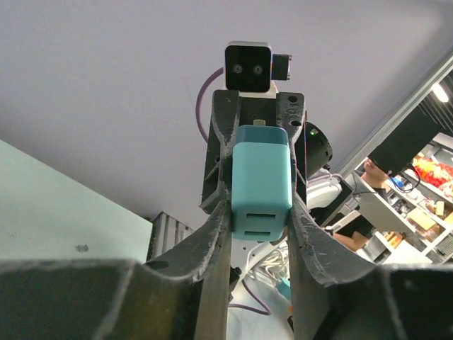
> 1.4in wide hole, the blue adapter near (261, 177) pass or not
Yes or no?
yes
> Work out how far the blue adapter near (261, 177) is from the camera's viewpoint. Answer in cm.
The camera is 12.7cm from the blue adapter near (261, 177).
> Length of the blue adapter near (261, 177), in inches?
2.1in.
